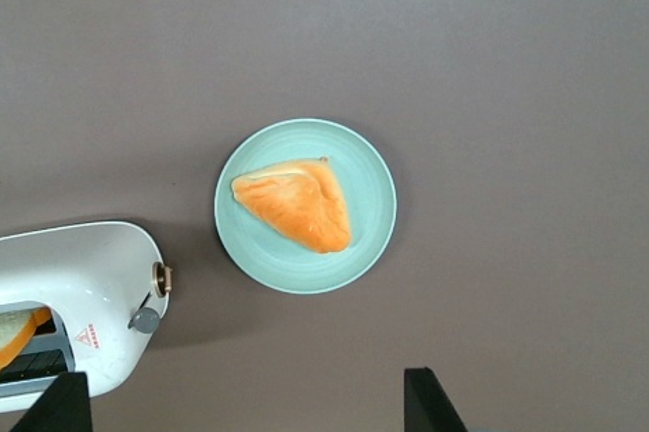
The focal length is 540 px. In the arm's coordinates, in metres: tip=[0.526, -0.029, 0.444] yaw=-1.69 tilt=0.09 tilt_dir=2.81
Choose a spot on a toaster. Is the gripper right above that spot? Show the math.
Toaster: pixel (103, 279)
Where the gripper would land: (285, 143)
Offset right in the picture ≈ -0.163 m
Offset up in the picture ≈ -0.098 m
Picture right, in the arm's axes = (cos(yaw), sin(yaw)) = (cos(-1.69), sin(-1.69)) = (-0.119, -0.993)
Picture up, in the arm's axes = (-sin(yaw), cos(yaw)) = (0.993, -0.119)
Move = offset right * picture right + offset up * picture up = -0.163 * (-0.119, -0.993) + (-0.098) * (0.993, -0.119) = (-0.078, 0.174) m
New position = tip + move = (0.526, -0.029) + (-0.078, 0.174) = (0.448, 0.145) m
Length of the move = sqrt((-0.078)^2 + 0.174^2) = 0.191 m
Lined up (within 0.02 m)? 0.191 >= 0.02, so no
